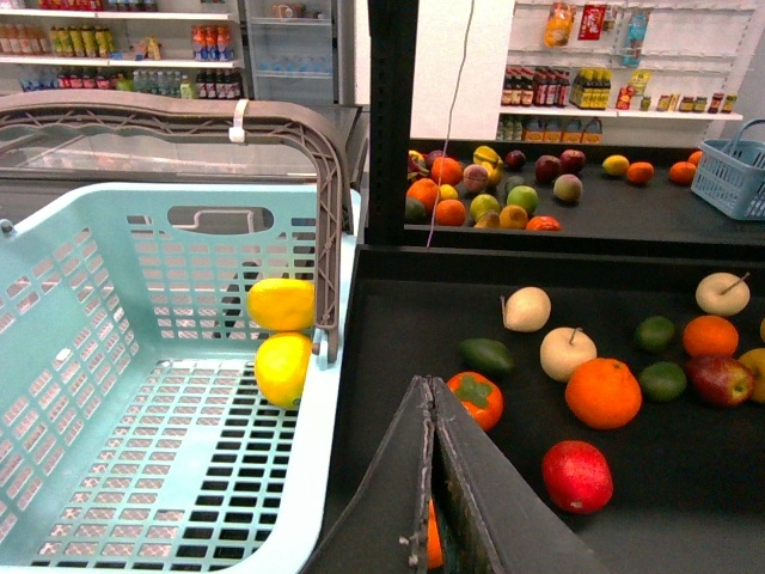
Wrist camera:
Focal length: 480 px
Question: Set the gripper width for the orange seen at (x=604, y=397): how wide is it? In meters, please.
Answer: Maybe 0.093 metres.

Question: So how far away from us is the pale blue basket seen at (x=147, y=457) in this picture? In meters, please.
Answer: Close to 0.416 metres.

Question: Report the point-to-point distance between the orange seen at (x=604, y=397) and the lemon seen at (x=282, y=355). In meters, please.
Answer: Roughly 0.435 metres in a straight line.

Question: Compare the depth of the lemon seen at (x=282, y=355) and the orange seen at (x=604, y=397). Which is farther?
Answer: The orange is more distant.

